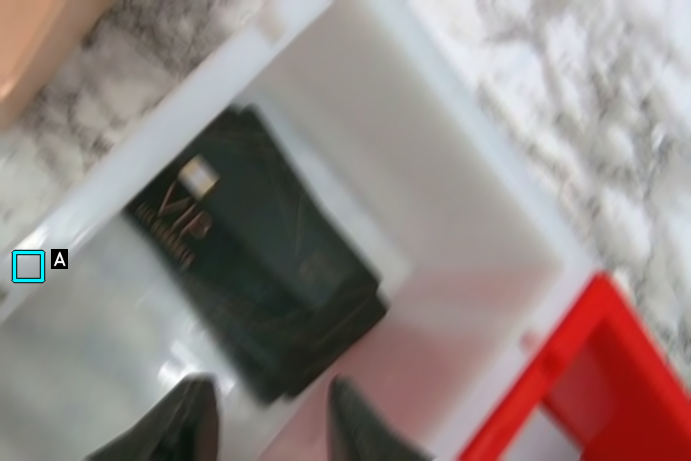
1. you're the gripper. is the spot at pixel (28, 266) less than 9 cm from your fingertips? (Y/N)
Y
